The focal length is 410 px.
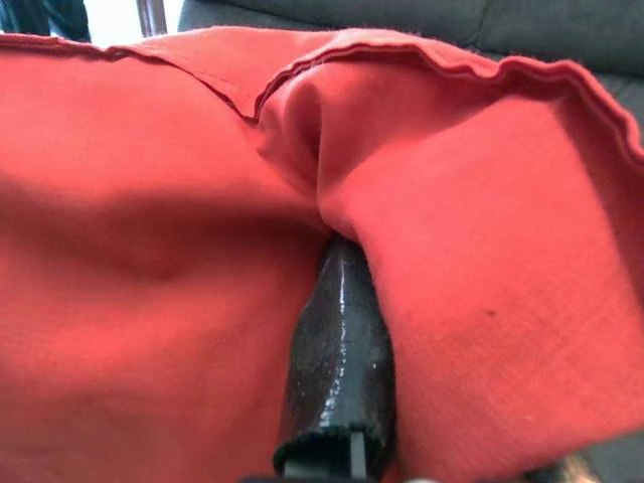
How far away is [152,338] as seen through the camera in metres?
0.076

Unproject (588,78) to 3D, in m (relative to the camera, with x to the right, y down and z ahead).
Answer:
(0.036, -0.021, 0.054)

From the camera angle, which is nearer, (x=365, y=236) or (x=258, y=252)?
(x=365, y=236)

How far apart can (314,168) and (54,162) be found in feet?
0.156

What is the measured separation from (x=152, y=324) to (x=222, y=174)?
0.031 metres

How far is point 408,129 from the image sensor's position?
6.8 cm

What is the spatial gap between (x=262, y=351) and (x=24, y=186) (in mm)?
53

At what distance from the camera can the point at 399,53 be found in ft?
0.204

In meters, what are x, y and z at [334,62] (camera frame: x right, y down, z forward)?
(0.003, -0.029, 0.067)

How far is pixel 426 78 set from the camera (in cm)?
6.3

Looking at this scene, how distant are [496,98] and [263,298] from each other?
2.20 inches

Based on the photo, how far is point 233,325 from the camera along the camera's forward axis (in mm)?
81

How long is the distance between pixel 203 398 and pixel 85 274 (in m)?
0.032

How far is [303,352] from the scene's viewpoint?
62 millimetres

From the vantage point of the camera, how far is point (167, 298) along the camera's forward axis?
7.9cm

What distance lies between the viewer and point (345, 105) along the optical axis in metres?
0.068

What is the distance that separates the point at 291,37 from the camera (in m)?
0.095

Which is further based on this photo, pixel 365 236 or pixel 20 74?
pixel 20 74

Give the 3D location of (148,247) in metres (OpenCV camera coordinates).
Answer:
(-0.032, 0.002, 0.077)
